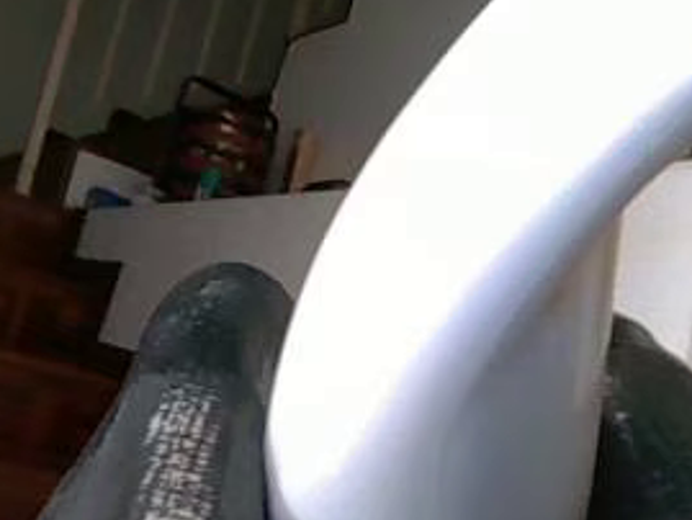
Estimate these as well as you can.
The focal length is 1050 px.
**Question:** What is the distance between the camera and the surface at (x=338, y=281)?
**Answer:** About 64 millimetres.

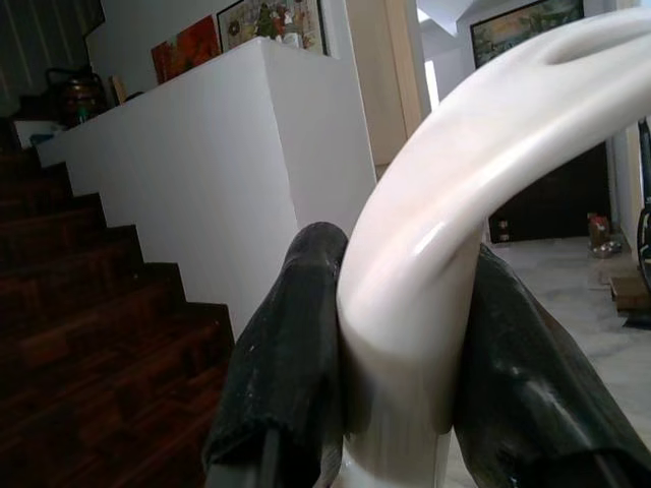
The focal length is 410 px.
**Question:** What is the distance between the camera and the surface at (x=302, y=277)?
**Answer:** About 61 millimetres.

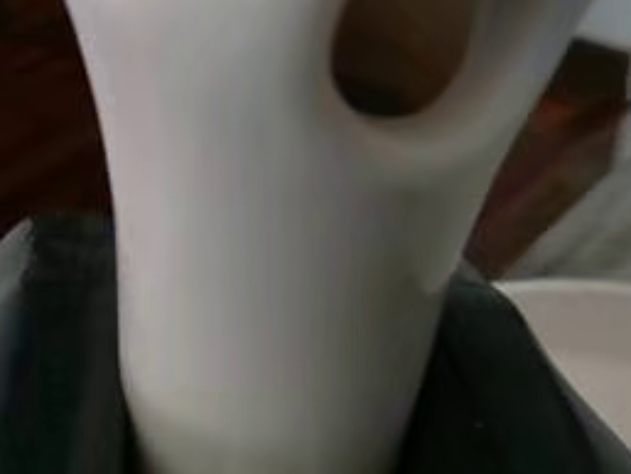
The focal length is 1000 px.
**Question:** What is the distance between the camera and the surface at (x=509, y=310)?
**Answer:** About 76 millimetres.

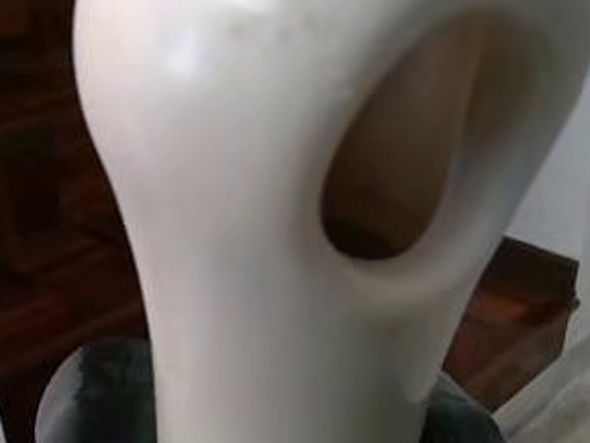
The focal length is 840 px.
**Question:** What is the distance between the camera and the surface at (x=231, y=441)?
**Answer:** About 59 millimetres.

